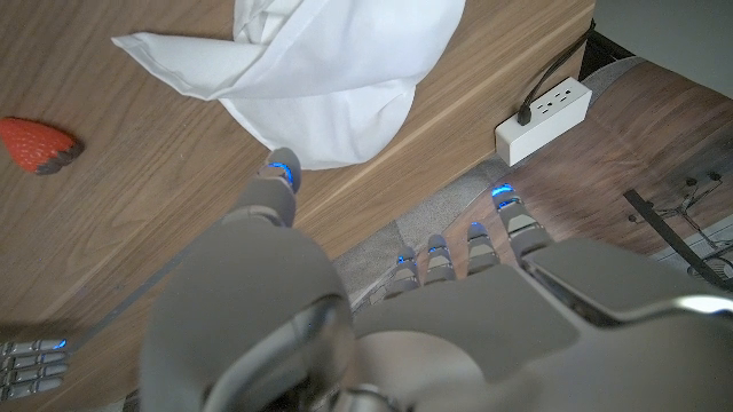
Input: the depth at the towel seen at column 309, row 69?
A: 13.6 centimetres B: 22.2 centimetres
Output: B
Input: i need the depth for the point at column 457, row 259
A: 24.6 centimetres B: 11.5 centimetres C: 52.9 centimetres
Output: C
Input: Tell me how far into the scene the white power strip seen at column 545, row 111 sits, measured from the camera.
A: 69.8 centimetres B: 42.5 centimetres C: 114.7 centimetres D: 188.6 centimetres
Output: B
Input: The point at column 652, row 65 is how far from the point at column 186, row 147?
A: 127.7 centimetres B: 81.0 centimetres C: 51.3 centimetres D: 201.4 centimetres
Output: B
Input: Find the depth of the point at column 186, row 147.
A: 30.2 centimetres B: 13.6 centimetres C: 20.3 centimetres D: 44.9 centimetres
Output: A
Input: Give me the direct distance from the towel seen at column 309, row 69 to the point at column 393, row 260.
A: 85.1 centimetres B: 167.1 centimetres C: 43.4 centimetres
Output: C
